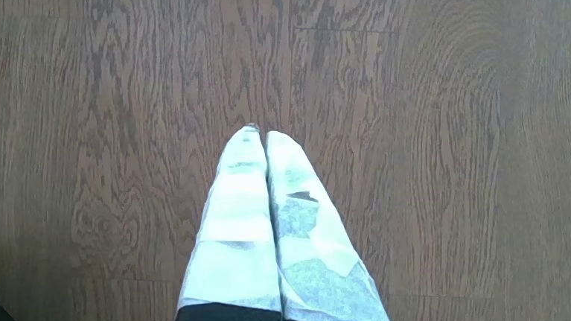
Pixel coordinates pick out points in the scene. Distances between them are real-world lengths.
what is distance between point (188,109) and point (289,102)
4.8 in.

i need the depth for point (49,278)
21.6 in.

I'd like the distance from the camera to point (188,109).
22.7 in.

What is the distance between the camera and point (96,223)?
22.0 in.

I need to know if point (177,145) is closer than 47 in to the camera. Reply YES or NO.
YES.

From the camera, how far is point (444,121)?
24.2 in.

